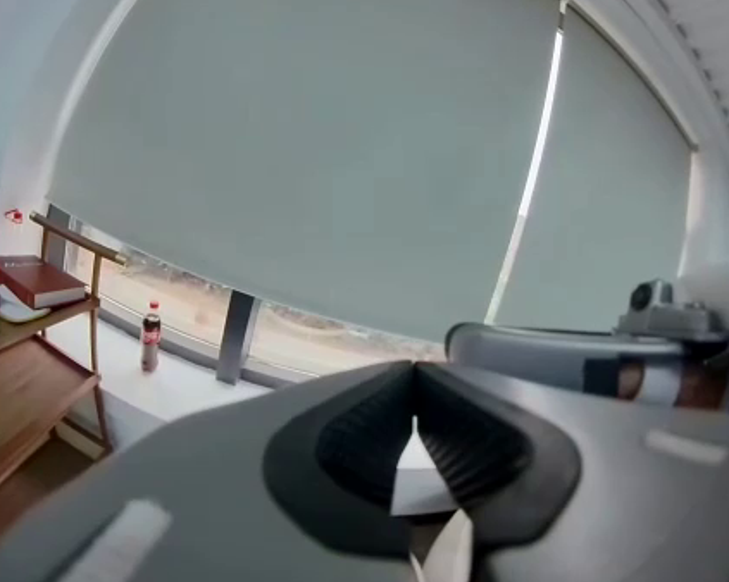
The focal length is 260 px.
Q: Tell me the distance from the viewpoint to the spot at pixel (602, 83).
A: 69 centimeters
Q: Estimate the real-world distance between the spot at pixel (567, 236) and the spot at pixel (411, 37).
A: 101 centimeters
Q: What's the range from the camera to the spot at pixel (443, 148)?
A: 73 centimeters
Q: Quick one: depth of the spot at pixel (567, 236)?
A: 87 centimeters
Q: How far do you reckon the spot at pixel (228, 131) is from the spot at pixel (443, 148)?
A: 69 centimeters
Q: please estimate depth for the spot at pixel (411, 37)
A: 61 centimeters
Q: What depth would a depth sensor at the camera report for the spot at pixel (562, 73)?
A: 67 centimeters
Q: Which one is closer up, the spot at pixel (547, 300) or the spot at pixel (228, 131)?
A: the spot at pixel (228, 131)
